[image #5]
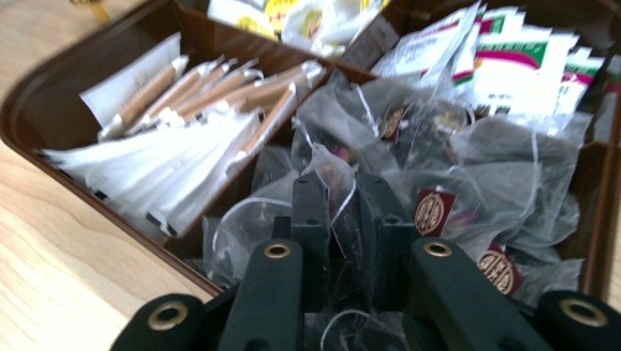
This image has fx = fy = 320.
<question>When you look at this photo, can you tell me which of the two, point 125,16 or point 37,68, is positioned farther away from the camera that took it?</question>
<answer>Point 125,16.</answer>
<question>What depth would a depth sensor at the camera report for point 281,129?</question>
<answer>5.9in.</answer>
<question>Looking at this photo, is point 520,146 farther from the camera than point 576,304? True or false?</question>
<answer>True.</answer>
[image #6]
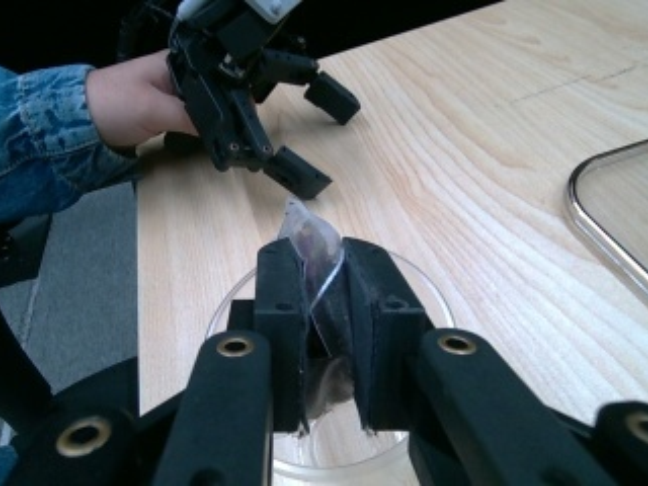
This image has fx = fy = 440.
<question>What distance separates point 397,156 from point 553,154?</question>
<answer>3.8in.</answer>
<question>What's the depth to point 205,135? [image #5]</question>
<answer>5.8in.</answer>
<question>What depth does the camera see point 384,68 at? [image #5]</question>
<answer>8.2in.</answer>
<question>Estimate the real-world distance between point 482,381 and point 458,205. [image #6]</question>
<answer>8.8in.</answer>
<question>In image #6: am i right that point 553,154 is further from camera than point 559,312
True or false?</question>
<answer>True.</answer>
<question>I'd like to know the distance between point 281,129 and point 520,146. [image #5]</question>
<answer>4.1in.</answer>
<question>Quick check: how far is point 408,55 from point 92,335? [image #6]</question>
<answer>40.4in.</answer>
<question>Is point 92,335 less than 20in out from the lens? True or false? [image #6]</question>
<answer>False.</answer>
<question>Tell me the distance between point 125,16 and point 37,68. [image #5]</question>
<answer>2.2in.</answer>
